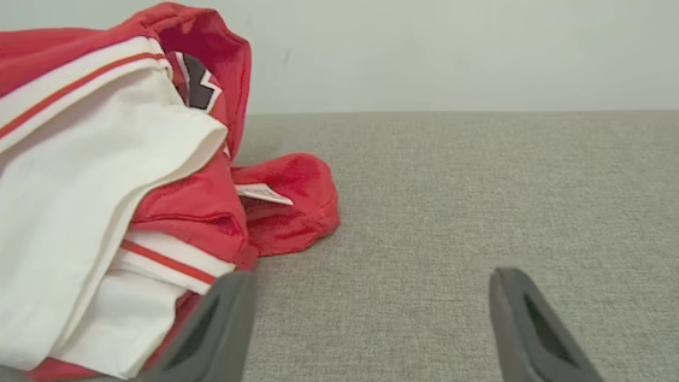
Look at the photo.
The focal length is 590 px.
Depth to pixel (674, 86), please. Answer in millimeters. 595
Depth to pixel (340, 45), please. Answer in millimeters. 630
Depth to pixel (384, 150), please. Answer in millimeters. 395
